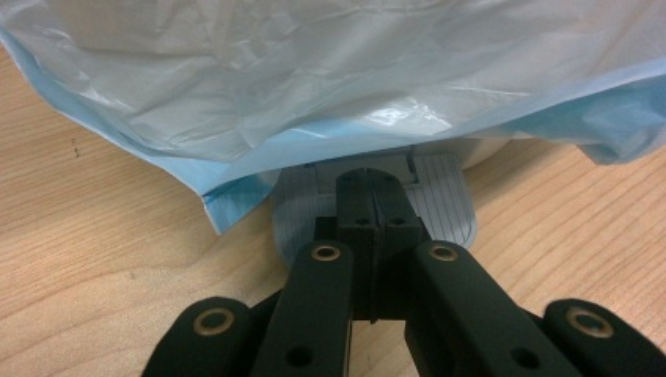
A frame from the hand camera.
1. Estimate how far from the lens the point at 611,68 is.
Approximately 6.8 cm.
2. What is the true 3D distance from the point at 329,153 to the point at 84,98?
Approximately 5.4 cm.
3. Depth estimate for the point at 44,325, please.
Approximately 10.7 cm.
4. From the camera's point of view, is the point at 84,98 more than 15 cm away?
No.
